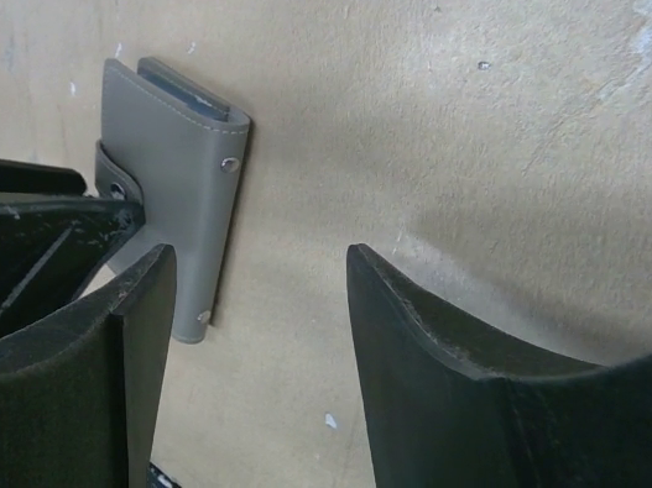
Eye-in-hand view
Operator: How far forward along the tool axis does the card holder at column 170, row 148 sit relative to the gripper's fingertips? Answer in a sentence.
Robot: Looking down the gripper's axis, the fingertips are behind the card holder at column 170, row 148 by 2.5 in.
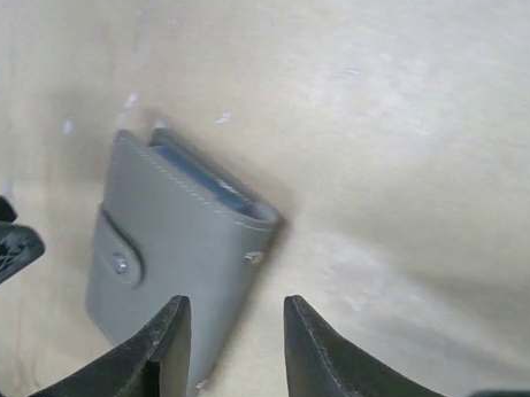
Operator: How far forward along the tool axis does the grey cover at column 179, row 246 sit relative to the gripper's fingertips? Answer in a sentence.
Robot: Looking down the gripper's axis, the fingertips are behind the grey cover at column 179, row 246 by 1.7 in.
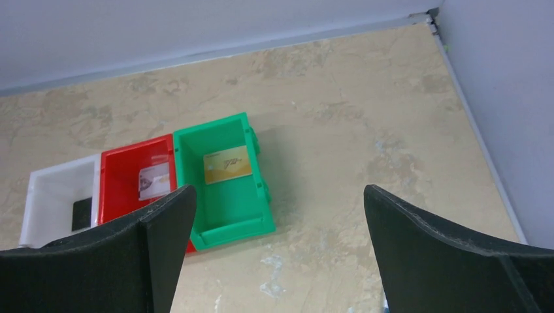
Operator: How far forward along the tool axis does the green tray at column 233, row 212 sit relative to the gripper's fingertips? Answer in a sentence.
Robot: Looking down the gripper's axis, the fingertips are behind the green tray at column 233, row 212 by 5.5 in.
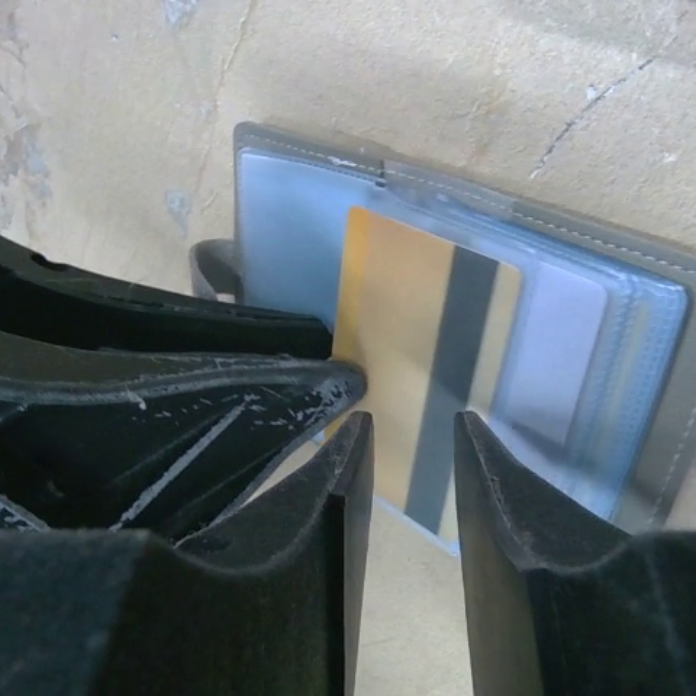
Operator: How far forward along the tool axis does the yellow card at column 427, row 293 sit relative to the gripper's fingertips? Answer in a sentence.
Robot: Looking down the gripper's axis, the fingertips are behind the yellow card at column 427, row 293 by 1.4 in.
